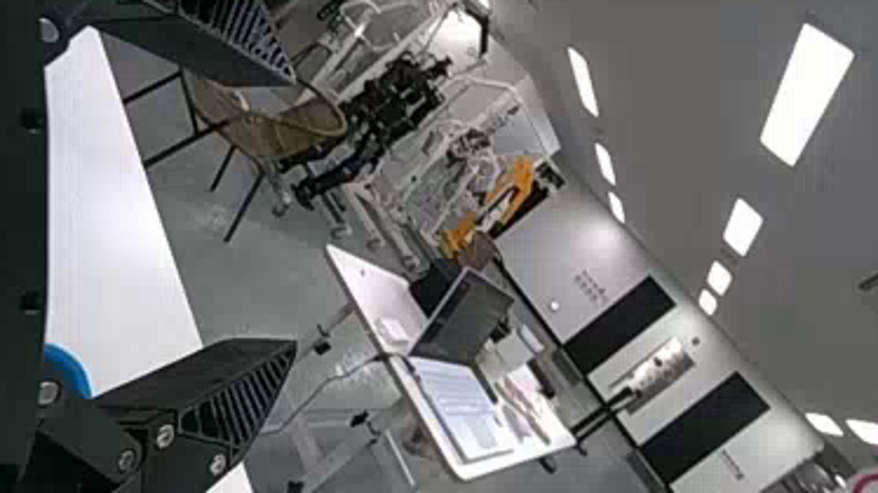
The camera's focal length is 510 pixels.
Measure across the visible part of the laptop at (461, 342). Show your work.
Physical size ≈ 36.2 cm
Edge pixels: (460, 273), (463, 459)
Apparent size = √((463 - 460)² + (459 - 273)²) = 186 px
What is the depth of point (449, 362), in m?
1.261
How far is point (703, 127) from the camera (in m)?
4.180
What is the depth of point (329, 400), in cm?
216.7
